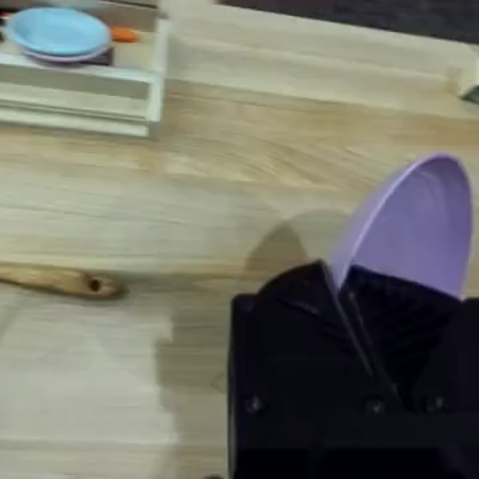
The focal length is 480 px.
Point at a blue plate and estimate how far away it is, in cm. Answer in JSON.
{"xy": [59, 32], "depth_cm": 40.6}
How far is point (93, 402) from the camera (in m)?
0.389
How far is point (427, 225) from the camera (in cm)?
23.6
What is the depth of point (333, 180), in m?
0.459
